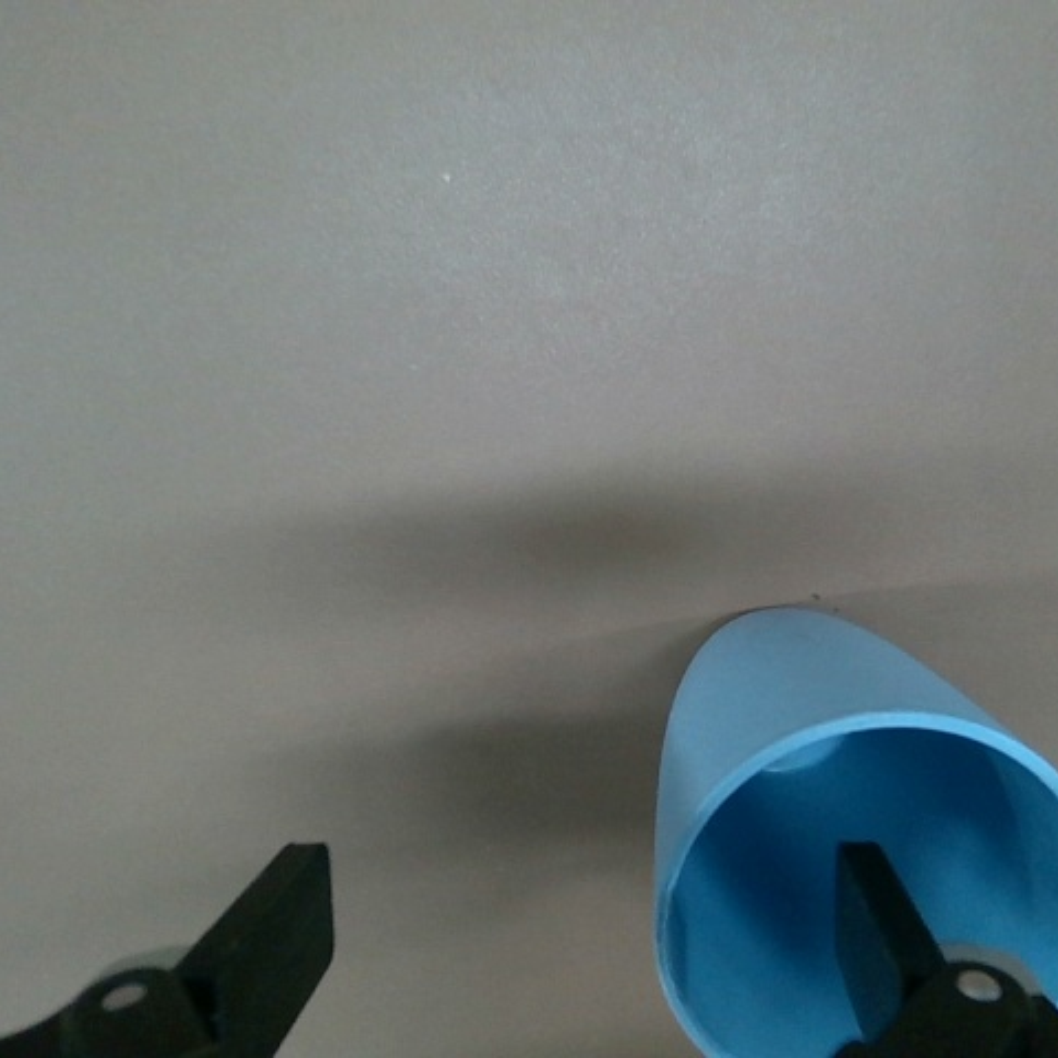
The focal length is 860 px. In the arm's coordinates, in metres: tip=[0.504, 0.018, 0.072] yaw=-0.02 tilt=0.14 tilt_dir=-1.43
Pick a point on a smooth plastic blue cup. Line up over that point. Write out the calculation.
Smooth plastic blue cup: pixel (964, 787)
Where the gripper would land: (596, 697)
Gap right in the image ~ 0.088 m
Gap up in the image ~ -0.008 m
Image right, in the arm's axes = (cos(yaw), sin(yaw)) = (cos(-0.02), sin(-0.02)) = (1.000, -0.020)
Image up, in the arm's axes = (-sin(yaw), cos(yaw)) = (0.020, 1.000)
Move = gap right * image right + gap up * image up = 0.088 * (1.000, -0.020) + (-0.008) * (0.020, 1.000) = (0.088, -0.010) m
Goal = tip + move = (0.504, 0.018) + (0.088, -0.010) = (0.592, 0.008) m
Distance to move = sqrt(0.088**2 + (-0.010)**2) = 0.089 m
Already lined up (within 0.02 m)? 0.089 >= 0.02, so no
